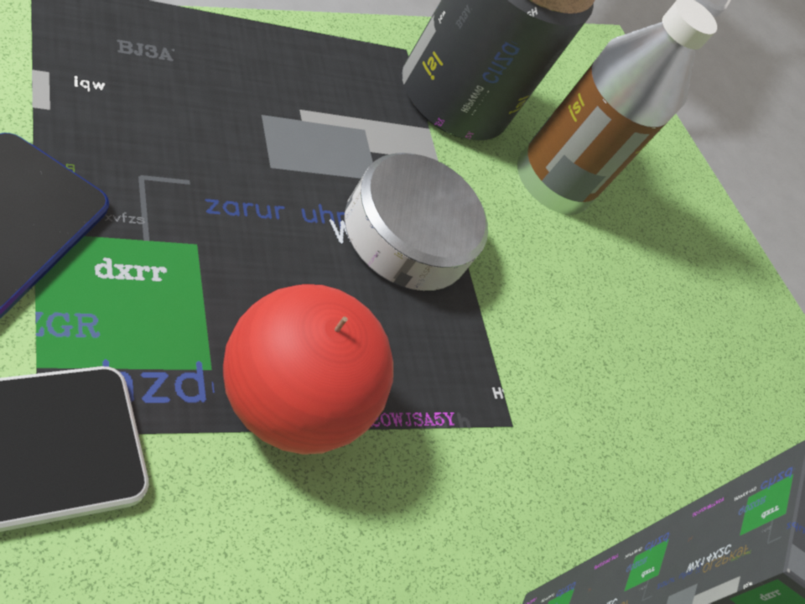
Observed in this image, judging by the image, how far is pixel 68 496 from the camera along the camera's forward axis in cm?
40.4

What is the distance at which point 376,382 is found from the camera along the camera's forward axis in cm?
43.3

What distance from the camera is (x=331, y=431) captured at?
42.6 centimetres

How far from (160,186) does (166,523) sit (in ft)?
0.642

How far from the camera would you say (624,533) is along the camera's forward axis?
53.2 cm

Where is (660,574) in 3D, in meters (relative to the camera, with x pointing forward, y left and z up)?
(0.366, -0.102, -0.108)

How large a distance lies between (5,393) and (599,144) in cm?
38.8

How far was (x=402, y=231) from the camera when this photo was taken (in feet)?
1.754

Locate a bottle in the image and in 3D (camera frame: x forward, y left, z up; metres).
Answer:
[615, 110], at (0.585, -0.134, 0.121)

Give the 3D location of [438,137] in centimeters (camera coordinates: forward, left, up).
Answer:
(64.7, -2.6, 11.5)

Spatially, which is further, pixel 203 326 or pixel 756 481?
pixel 203 326

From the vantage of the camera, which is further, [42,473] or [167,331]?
[167,331]

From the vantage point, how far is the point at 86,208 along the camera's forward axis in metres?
0.485

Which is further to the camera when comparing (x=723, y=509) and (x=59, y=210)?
(x=59, y=210)

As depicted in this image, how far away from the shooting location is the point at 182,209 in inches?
20.53

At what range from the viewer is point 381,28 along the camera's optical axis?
2.248 ft

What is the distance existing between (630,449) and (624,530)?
5.6 cm

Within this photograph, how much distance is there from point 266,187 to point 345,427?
189 millimetres
